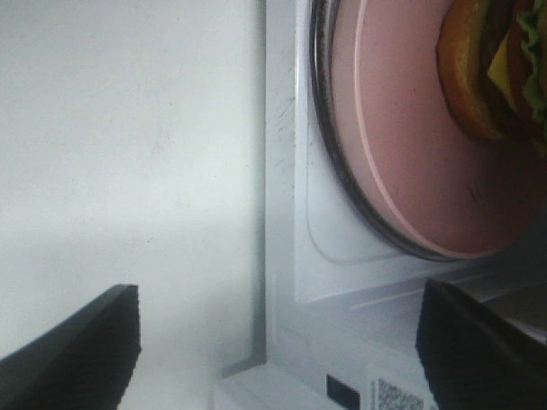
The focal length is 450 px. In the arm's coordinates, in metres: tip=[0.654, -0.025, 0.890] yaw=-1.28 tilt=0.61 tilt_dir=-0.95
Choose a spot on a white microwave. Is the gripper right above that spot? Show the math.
White microwave: at (367, 314)
Spot straight below the gripper: (128, 220)
Gap right in the picture ≈ 0.090 m
Gap up in the picture ≈ -0.042 m
Picture right, in the arm's axes = (cos(yaw), sin(yaw)) = (cos(-1.28), sin(-1.28)) = (0.287, -0.958)
Picture up, in the arm's axes = (-sin(yaw), cos(yaw)) = (0.958, 0.287)
Move = gap right × picture right + gap up × picture up = 0.090 × (0.287, -0.958) + (-0.042) × (0.958, 0.287) = (-0.014, -0.098) m
Goal = tip + move = (0.654, -0.025) + (-0.014, -0.098) = (0.640, -0.123) m
Distance to move = √((-0.014)² + (-0.098)²) = 0.099 m
Lined up (within 0.02 m)? 0.099 ≥ 0.02, so no
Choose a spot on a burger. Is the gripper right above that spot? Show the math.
Burger: at (501, 49)
Spot straight below the gripper: (128, 220)
Gap right in the picture ≈ 0.188 m
Gap up in the picture ≈ 0.092 m
Picture right, in the arm's axes = (cos(yaw), sin(yaw)) = (cos(-1.28), sin(-1.28)) = (0.287, -0.958)
Picture up, in the arm's axes = (-sin(yaw), cos(yaw)) = (0.958, 0.287)
Move = gap right × picture right + gap up × picture up = 0.188 × (0.287, -0.958) + 0.092 × (0.958, 0.287) = (0.142, -0.154) m
Goal = tip + move = (0.654, -0.025) + (0.142, -0.154) = (0.796, -0.179) m
Distance to move = √(0.142² + (-0.154)²) = 0.209 m
Lined up (within 0.02 m)? 0.209 ≥ 0.02, so no
